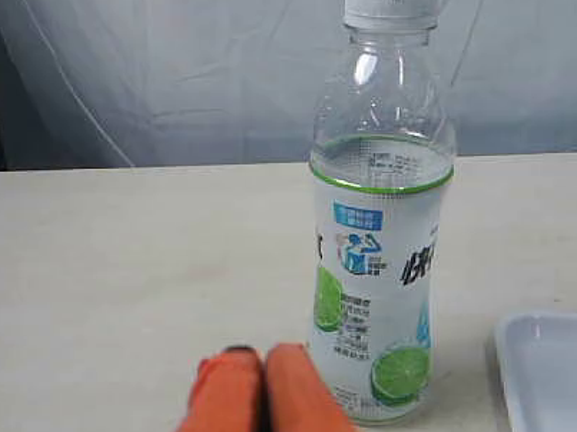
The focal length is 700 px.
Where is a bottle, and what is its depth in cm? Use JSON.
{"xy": [378, 209], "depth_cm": 32.7}
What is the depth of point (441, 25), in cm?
72.8
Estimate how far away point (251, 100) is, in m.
0.774
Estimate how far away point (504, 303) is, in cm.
49.3
